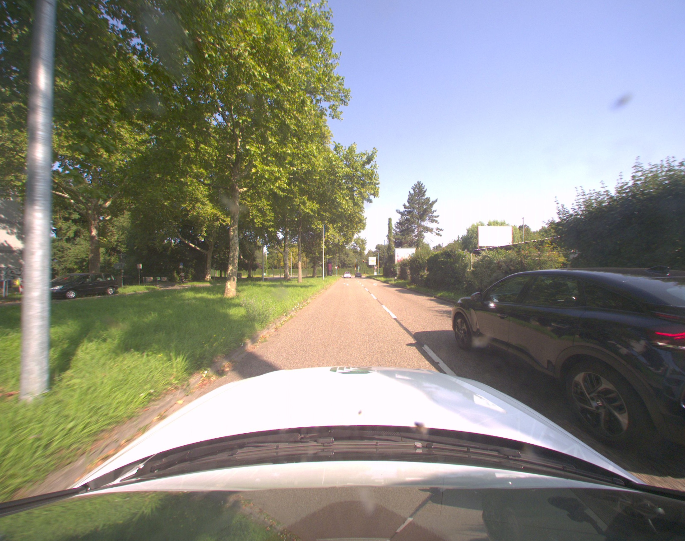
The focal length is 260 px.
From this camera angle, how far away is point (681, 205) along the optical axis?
4.40 metres

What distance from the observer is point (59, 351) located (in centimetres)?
388

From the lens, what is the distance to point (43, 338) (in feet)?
14.3

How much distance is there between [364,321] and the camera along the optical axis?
7.86 metres

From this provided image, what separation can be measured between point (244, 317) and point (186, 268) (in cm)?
4656

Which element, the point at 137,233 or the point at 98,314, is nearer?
the point at 98,314

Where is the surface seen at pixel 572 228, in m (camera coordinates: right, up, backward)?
(5.79, 1.03, -6.60)

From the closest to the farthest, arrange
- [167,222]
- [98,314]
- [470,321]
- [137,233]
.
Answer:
1. [470,321]
2. [98,314]
3. [167,222]
4. [137,233]

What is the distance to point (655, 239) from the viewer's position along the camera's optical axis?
16.1 feet

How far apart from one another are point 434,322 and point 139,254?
158ft

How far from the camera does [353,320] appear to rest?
8.02m

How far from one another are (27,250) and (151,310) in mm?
32137

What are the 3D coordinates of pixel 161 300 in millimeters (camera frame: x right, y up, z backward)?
(-7376, -1226, -10196)

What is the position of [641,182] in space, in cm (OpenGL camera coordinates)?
(574, 166, -500)

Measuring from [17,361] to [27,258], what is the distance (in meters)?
35.3

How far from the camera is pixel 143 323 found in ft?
18.2

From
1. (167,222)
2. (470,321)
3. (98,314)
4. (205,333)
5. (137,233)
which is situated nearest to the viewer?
(470,321)

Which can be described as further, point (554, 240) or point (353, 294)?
point (353, 294)

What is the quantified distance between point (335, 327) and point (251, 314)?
7.41 feet

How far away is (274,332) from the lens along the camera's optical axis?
6.63 metres

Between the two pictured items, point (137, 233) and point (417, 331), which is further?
point (137, 233)

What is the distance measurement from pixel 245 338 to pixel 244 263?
63.5 meters

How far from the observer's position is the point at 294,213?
53.0 ft
